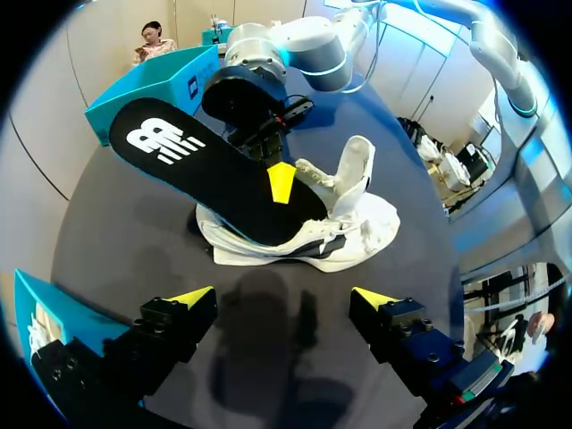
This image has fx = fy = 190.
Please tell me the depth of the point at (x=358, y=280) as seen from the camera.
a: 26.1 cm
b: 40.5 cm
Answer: a: 26.1 cm
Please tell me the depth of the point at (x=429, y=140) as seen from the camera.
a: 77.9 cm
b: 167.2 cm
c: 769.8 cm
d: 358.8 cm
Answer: b: 167.2 cm
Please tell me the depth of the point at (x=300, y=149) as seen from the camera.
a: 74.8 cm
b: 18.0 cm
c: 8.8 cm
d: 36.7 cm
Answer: d: 36.7 cm
